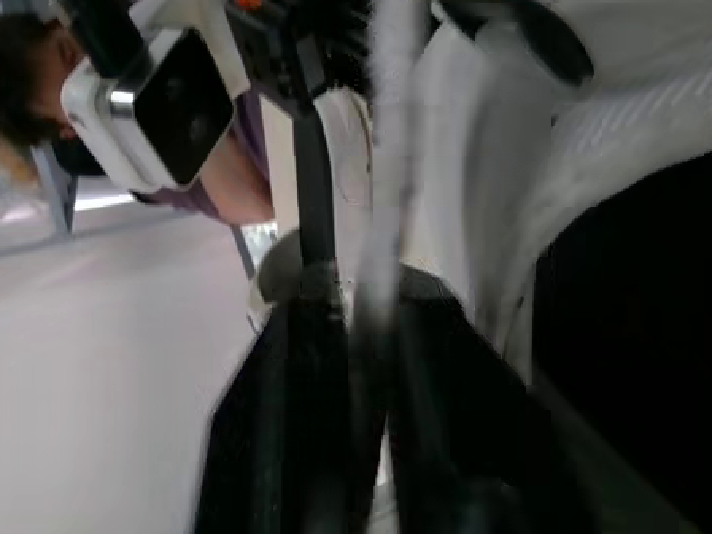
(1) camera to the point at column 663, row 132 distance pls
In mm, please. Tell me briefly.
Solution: Roughly 93 millimetres.
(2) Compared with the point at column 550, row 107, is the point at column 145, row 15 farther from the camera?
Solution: yep
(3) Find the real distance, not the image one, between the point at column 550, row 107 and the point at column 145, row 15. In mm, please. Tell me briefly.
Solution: My estimate is 155 millimetres.
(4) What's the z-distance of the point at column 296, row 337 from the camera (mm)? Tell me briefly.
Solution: 72 millimetres from the camera.
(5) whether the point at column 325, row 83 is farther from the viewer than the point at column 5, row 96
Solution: nope
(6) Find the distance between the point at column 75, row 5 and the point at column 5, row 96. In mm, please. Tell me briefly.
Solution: It comes to 851 millimetres.
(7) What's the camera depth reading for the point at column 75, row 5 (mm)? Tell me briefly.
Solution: About 172 millimetres from the camera.
